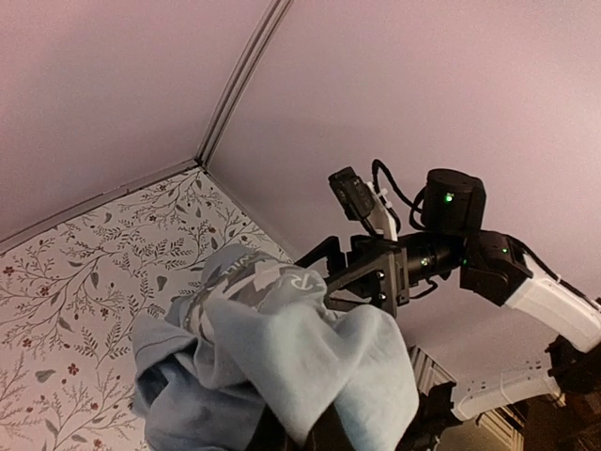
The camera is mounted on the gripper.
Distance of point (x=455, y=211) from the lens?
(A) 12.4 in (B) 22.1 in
(A) 12.4 in

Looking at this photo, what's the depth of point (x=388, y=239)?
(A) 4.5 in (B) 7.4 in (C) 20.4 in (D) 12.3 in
(D) 12.3 in

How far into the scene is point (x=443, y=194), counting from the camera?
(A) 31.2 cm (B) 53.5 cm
(A) 31.2 cm

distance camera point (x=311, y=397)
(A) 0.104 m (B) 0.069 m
(B) 0.069 m

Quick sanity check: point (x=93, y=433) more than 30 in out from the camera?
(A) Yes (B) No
(B) No

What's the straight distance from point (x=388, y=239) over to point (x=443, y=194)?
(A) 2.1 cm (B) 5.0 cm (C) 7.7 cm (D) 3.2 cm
(C) 7.7 cm

